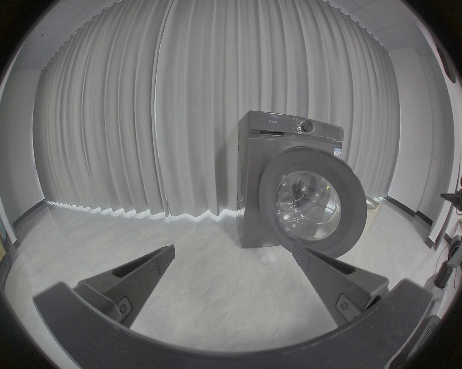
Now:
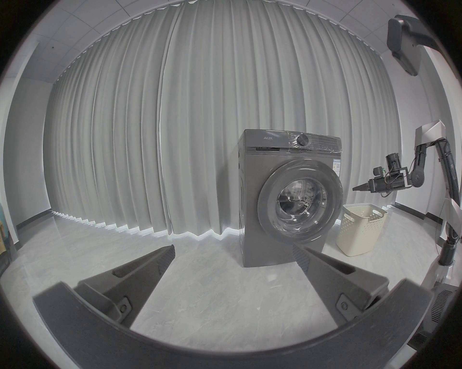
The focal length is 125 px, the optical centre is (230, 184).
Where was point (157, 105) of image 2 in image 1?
[152, 82]
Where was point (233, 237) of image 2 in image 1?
[230, 218]
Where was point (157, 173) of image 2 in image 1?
[152, 154]
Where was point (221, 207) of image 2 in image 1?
[219, 189]
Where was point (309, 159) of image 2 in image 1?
[312, 146]
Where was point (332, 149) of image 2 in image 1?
[334, 138]
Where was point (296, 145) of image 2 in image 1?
[300, 130]
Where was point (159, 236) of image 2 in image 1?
[156, 218]
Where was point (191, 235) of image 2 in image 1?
[189, 217]
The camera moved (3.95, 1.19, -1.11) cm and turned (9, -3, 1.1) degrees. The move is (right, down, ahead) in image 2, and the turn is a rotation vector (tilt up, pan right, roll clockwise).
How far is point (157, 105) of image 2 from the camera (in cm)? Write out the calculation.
In image 1: (152, 82)
Lens distortion: too large to triangulate
Depth: about 84.5 cm
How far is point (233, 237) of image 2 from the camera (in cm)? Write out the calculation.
In image 1: (230, 218)
Lens distortion: small
Corrected for the turn = (230, 218) rotated by (-9, 3, -1.1) degrees = (238, 240)
Disparity in x = 238 - 233 = 5 px, too small to triangulate
Depth: about 110.0 cm
